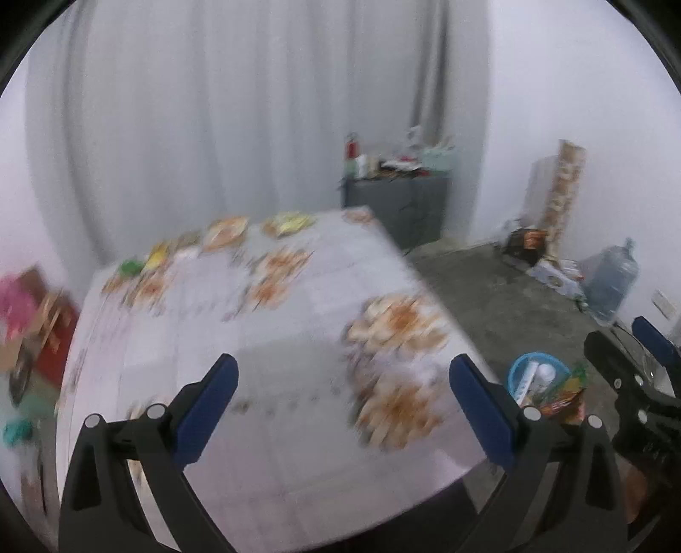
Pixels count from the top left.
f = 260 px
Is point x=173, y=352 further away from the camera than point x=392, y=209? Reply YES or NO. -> NO
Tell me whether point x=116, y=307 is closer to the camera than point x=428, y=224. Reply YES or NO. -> YES
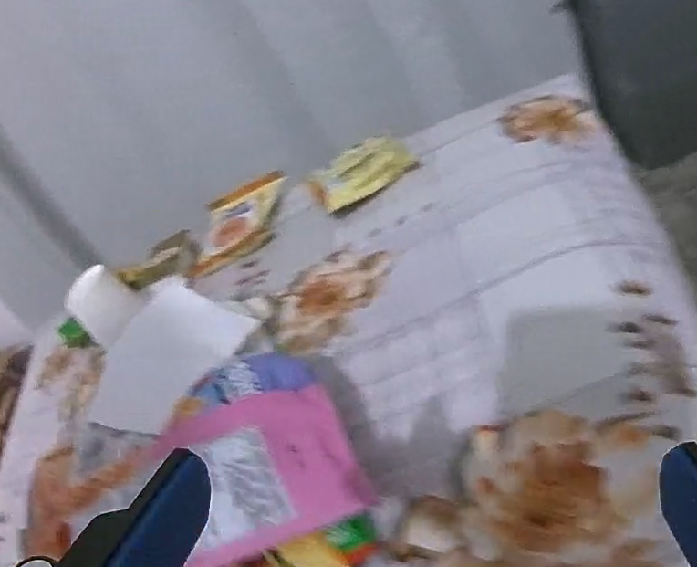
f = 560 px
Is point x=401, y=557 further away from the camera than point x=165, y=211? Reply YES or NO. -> NO
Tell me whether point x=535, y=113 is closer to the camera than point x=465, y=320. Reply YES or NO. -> NO
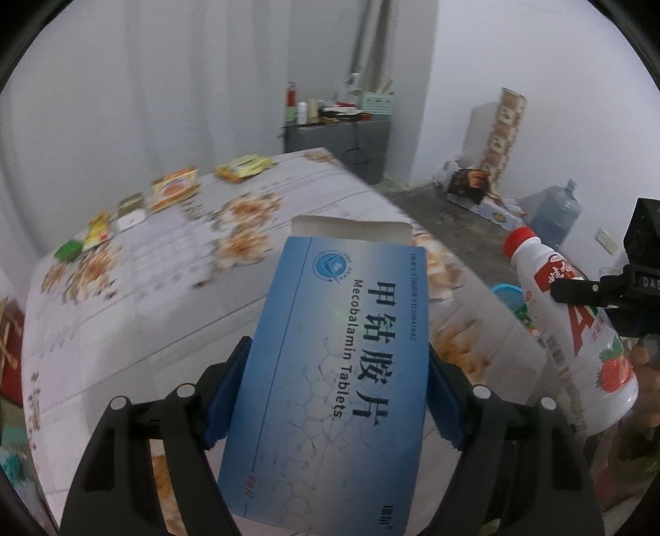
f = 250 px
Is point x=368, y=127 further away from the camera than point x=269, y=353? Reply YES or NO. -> YES
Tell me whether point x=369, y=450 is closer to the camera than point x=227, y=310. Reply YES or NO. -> YES
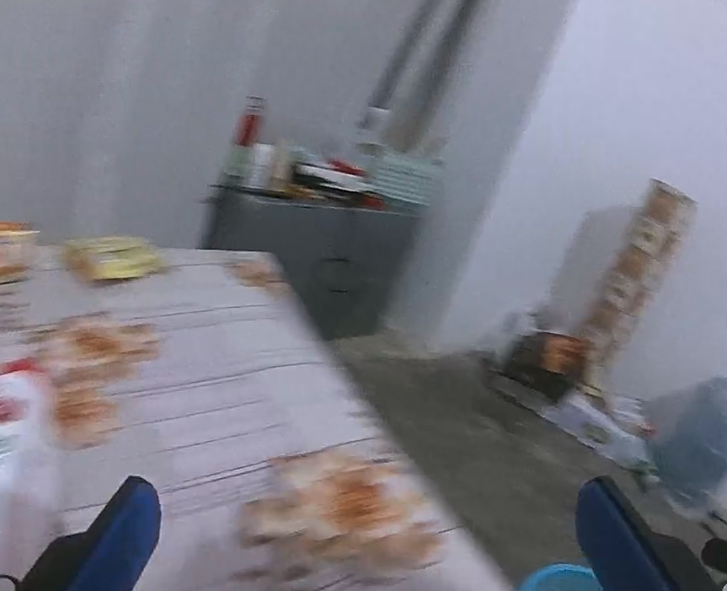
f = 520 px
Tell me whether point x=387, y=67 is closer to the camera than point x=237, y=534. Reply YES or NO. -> NO
